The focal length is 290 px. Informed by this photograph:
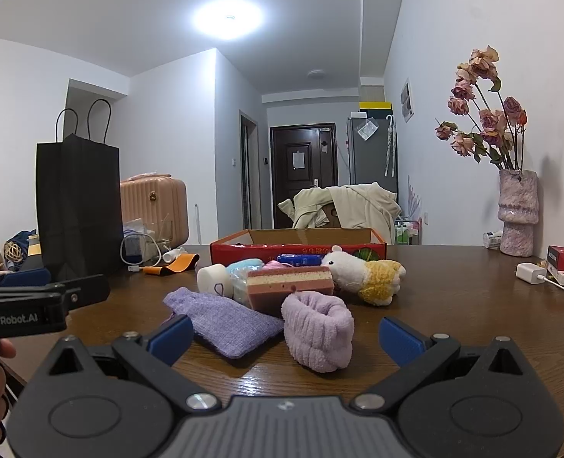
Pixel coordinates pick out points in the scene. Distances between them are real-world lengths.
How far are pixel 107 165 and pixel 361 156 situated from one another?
115.05 inches

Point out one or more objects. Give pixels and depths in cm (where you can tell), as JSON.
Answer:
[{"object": "red cardboard box", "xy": [297, 248], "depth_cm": 50.5}, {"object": "purple cloth pouch", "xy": [224, 324], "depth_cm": 28.6}, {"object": "pink layered sponge cake", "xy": [290, 286], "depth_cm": 32.4}, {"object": "white charger", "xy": [529, 273], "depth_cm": 38.6}, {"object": "white roll", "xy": [214, 276], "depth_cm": 40.0}, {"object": "lilac fluffy band", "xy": [318, 333]}]

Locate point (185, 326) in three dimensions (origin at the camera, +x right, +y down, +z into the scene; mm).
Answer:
(-43, 42, 116)

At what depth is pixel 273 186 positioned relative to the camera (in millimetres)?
5167

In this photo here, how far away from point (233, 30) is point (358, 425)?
332.5 centimetres

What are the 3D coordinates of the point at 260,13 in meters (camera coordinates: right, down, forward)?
(-0.216, -2.124, 2.214)

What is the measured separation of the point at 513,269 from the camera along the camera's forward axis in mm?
488

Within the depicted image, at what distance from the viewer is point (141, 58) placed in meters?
2.744

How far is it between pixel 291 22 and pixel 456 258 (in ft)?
9.392

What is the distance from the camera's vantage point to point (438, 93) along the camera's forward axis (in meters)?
1.387

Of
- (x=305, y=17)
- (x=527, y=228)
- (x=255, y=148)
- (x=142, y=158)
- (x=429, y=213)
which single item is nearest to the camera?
(x=527, y=228)

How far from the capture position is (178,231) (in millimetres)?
870

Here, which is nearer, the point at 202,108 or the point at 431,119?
the point at 431,119

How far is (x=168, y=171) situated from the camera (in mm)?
3152

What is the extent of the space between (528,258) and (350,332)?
702 mm

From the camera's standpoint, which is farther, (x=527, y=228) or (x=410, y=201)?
(x=410, y=201)

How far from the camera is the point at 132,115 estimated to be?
125.33 inches

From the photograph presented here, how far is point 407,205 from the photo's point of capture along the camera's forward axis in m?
2.584
